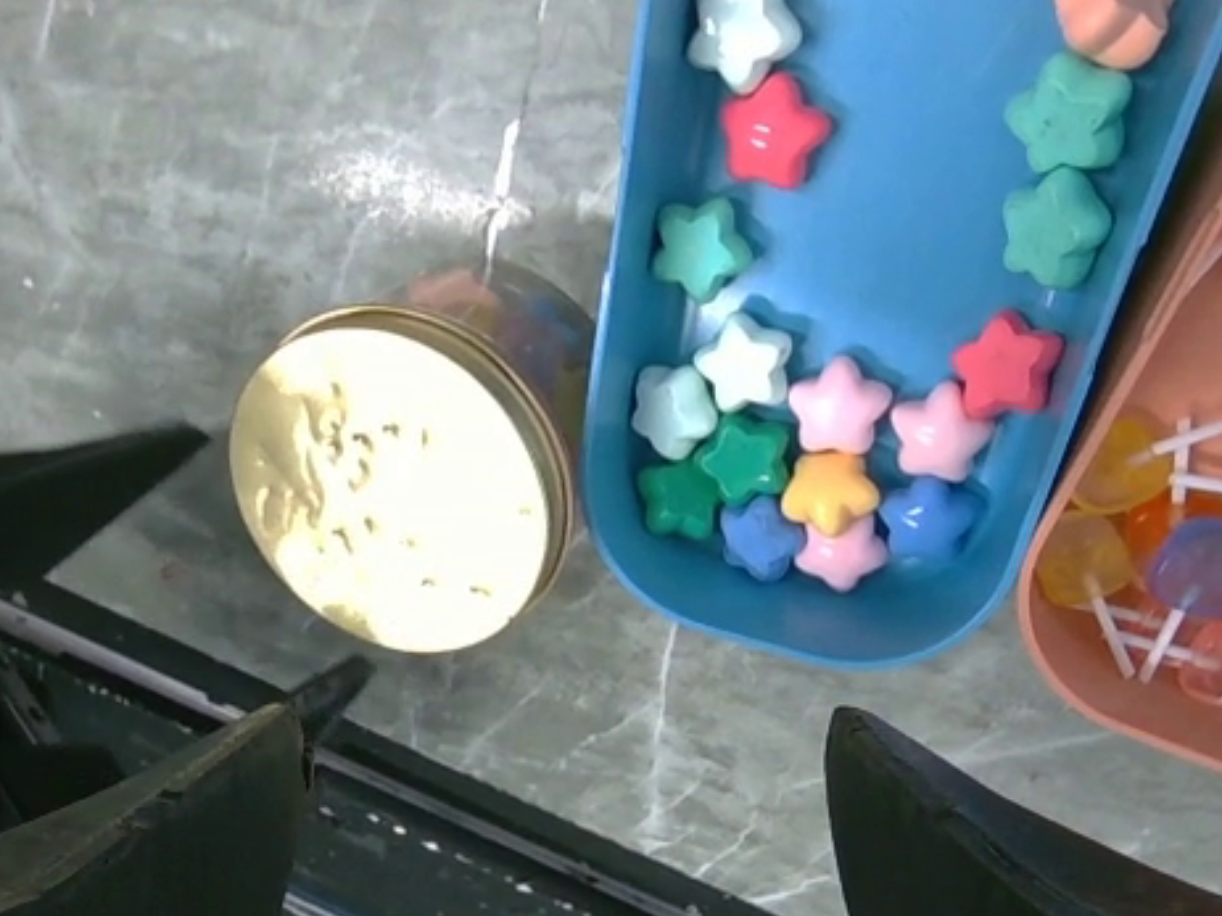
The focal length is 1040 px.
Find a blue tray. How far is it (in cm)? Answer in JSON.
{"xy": [880, 267], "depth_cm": 23.9}
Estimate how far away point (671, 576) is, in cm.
26.8
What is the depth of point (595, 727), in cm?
34.1
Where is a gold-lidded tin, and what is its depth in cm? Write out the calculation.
Position in the image: (410, 426)
Edges: (230, 446), (575, 465)
Apparent size = sqrt((575 - 230)**2 + (465 - 446)**2) = 346 px
Real size ~ 8.3 cm
Depth = focal length * real size / apparent size = 1040 * 8.3 / 346 = 24.9 cm
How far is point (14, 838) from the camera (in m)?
0.096
